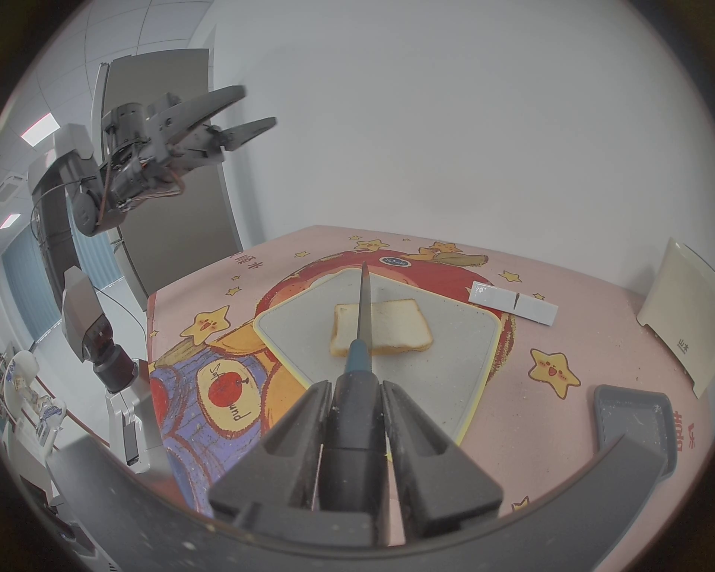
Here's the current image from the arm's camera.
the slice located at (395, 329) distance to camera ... 19.6cm
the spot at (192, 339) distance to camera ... 21.2cm
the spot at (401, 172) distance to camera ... 44.6cm
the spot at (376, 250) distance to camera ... 43.2cm
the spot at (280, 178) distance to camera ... 72.3cm
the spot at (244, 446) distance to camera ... 10.8cm
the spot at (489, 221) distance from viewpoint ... 37.2cm
